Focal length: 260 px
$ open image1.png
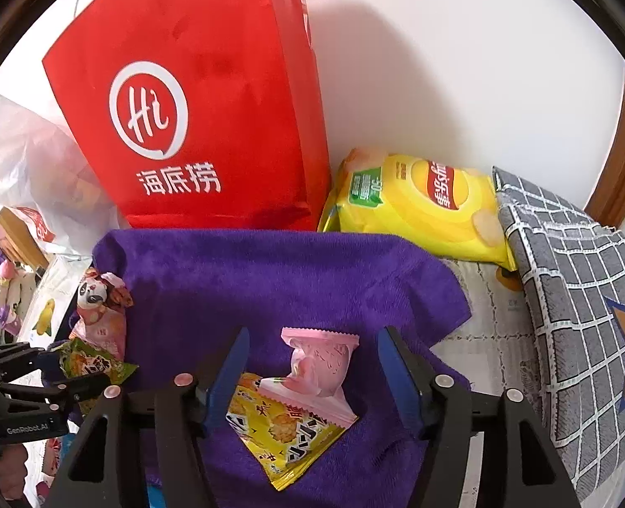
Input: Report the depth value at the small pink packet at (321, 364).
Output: 13.2 centimetres
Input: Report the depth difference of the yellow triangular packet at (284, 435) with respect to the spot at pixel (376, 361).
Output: -4.2 centimetres
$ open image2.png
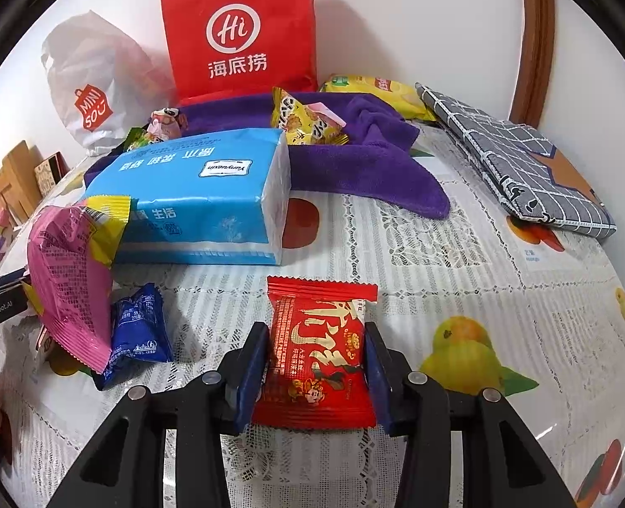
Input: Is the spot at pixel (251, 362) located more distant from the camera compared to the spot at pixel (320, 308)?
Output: no
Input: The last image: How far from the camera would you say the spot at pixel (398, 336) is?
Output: 12.3 centimetres
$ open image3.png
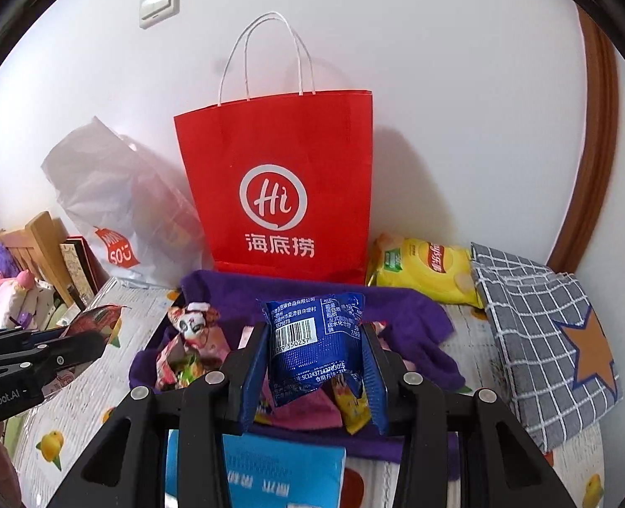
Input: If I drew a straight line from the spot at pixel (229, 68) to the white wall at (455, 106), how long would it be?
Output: 33.7 centimetres
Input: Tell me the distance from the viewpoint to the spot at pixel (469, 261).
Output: 36.0 centimetres
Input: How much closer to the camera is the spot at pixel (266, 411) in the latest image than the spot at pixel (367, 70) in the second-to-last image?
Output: 17.3 centimetres
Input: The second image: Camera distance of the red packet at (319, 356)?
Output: 9.5 centimetres
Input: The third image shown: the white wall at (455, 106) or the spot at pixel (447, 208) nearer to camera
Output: the white wall at (455, 106)
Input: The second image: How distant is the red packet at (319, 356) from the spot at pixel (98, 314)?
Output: 11.6 centimetres
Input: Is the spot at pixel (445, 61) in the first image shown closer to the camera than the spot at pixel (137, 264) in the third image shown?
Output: yes
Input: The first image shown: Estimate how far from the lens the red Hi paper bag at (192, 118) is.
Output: 13.9 centimetres
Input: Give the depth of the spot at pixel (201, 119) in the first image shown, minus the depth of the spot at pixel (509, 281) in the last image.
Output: -19.4 centimetres
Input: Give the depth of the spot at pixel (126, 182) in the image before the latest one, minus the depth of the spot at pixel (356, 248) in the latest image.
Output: -18.2 centimetres
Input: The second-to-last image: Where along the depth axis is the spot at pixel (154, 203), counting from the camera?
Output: 11.6 centimetres
